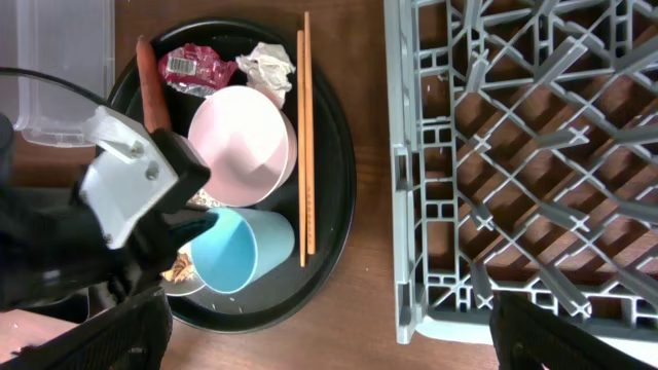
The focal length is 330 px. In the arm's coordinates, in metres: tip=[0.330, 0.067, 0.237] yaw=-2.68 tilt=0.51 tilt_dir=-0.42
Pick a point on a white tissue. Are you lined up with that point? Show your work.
White tissue: pixel (265, 66)
Going straight down, the gripper lands at: (398, 225)
Gap right in the picture ≈ -0.150 m
Gap up in the picture ≈ 0.147 m
Picture right, in the arm's axes = (cos(yaw), sin(yaw)) = (cos(-2.68), sin(-2.68)) = (-0.895, -0.445)
Picture up, in the arm's axes = (-sin(yaw), cos(yaw)) = (0.445, -0.895)
Move = gap right × picture right + gap up × picture up = -0.150 × (-0.895, -0.445) + 0.147 × (0.445, -0.895) = (0.200, -0.065) m
Target = tip + move = (0.330, 0.067) + (0.200, -0.065) = (0.530, 0.002) m
Distance to move = √(0.200² + (-0.065)²) = 0.210 m
Lined up (within 0.02 m)? 0.210 ≥ 0.02, so no
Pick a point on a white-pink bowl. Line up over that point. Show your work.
White-pink bowl: pixel (241, 137)
Going straight down, the gripper lands at: (398, 225)
Gap right in the picture ≈ -0.191 m
Gap up in the picture ≈ 0.075 m
Picture right, in the arm's axes = (cos(yaw), sin(yaw)) = (cos(-2.68), sin(-2.68)) = (-0.895, -0.445)
Picture up, in the arm's axes = (-sin(yaw), cos(yaw)) = (0.445, -0.895)
Move = gap right × picture right + gap up × picture up = -0.191 × (-0.895, -0.445) + 0.075 × (0.445, -0.895) = (0.204, 0.018) m
Target = tip + move = (0.330, 0.067) + (0.204, 0.018) = (0.534, 0.085) m
Distance to move = √(0.204² + 0.018²) = 0.205 m
Already lined up (within 0.02 m)? 0.205 ≥ 0.02, so no
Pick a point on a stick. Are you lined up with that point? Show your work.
Stick: pixel (306, 15)
Going straight down, the gripper lands at: (398, 225)
Gap right in the picture ≈ -0.103 m
Gap up in the picture ≈ 0.192 m
Picture right, in the arm's axes = (cos(yaw), sin(yaw)) = (cos(-2.68), sin(-2.68)) = (-0.895, -0.445)
Picture up, in the arm's axes = (-sin(yaw), cos(yaw)) = (0.445, -0.895)
Move = gap right × picture right + gap up × picture up = -0.103 × (-0.895, -0.445) + 0.192 × (0.445, -0.895) = (0.178, -0.126) m
Target = tip + move = (0.330, 0.067) + (0.178, -0.126) = (0.508, -0.059) m
Distance to move = √(0.178² + (-0.126)²) = 0.218 m
Lined up (within 0.02 m)? 0.218 ≥ 0.02, so no
